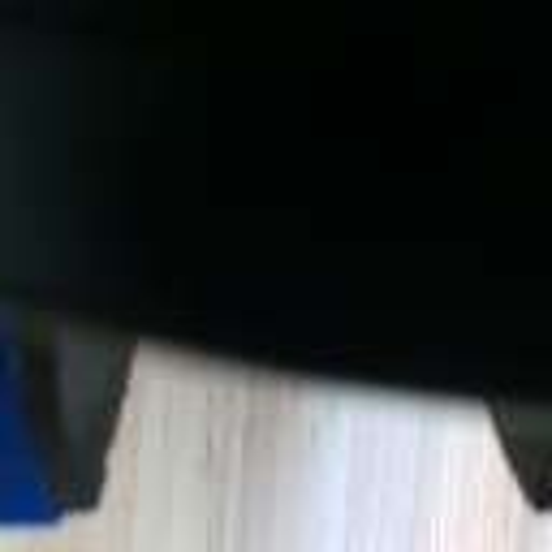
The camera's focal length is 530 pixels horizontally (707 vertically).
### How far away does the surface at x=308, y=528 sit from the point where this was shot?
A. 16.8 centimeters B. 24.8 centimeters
A.

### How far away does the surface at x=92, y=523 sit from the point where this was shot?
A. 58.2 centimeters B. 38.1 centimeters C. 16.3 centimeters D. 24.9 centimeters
C.

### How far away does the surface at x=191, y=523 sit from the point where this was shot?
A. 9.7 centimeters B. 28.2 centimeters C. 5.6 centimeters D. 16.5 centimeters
D.

